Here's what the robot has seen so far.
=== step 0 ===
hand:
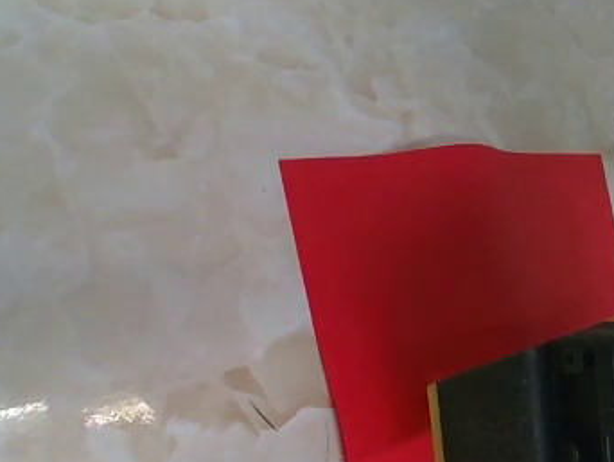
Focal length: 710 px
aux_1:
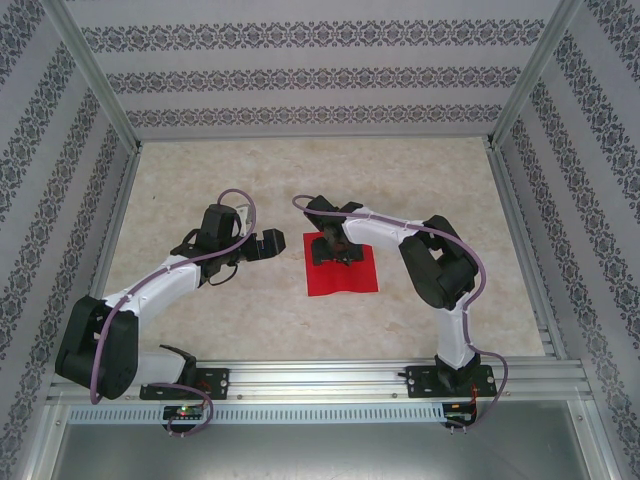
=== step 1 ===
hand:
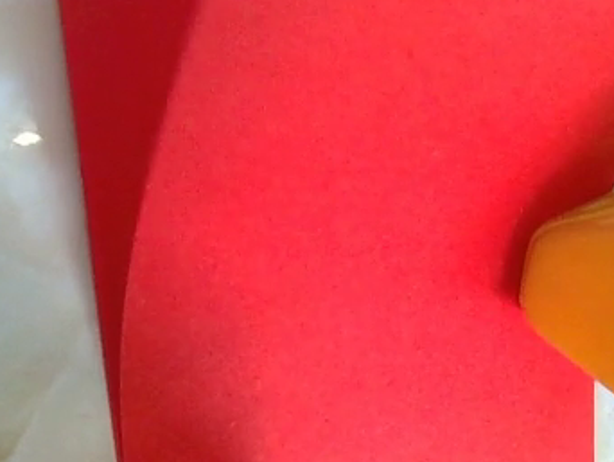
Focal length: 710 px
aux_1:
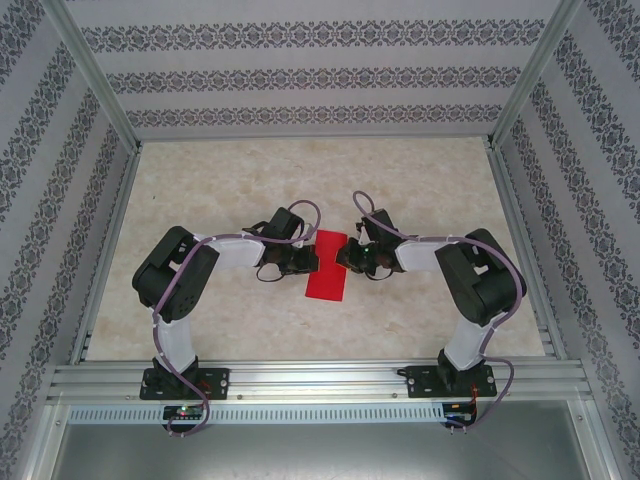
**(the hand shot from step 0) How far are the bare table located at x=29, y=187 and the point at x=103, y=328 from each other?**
Estimated: 41 millimeters.

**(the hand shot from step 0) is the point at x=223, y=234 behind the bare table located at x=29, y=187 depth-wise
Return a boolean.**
True

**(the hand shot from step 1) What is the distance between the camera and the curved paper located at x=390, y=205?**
It's 95 millimeters away.

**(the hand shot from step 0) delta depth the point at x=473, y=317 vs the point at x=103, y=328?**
About 84 millimeters further away.

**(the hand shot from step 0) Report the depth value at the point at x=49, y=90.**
The camera is 190 millimeters from the point at x=49, y=90.

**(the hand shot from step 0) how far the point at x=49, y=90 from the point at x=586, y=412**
The distance is about 160 millimeters.

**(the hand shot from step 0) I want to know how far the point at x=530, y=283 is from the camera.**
It's 292 millimeters away.

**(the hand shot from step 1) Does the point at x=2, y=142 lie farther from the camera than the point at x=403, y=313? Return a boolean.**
False

